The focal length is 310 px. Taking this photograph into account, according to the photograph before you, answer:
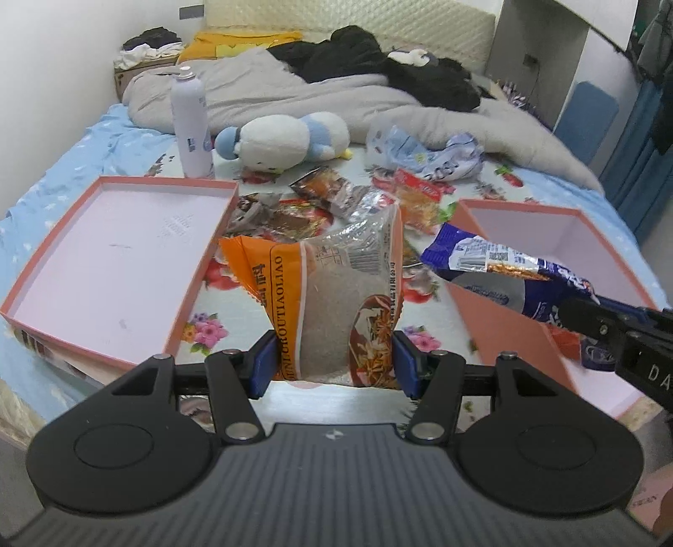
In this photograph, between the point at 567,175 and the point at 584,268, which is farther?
the point at 567,175

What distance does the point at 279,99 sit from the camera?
0.703 m

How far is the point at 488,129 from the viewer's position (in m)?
0.759

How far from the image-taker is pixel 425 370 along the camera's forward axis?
0.328 feet

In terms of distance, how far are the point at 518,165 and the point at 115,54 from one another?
2098mm

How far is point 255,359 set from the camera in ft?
0.349

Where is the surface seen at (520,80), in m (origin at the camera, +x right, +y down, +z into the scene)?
(1.317, -1.320, 1.698)

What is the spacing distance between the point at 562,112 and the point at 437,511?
2.248m

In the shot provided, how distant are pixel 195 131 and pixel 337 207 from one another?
272 millimetres

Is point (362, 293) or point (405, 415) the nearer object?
point (362, 293)

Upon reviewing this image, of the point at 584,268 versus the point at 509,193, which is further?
the point at 509,193

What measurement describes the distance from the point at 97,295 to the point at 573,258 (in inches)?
32.23

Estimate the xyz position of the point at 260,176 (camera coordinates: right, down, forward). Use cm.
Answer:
(-14.9, -16.9, 58.6)

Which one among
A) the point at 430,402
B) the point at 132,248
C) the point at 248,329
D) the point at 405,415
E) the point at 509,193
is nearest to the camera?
the point at 430,402

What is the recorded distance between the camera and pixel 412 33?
1.532 meters

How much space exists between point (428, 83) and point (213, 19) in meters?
1.521

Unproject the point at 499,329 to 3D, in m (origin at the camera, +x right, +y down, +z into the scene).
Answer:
(0.190, 0.077, 0.330)

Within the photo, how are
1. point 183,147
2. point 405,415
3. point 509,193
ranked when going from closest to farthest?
point 405,415 → point 183,147 → point 509,193

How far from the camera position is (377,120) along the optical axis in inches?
26.22

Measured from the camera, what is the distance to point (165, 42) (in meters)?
1.375

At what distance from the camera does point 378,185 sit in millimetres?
609

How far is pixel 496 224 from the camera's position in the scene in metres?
0.454

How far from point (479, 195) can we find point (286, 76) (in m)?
0.680
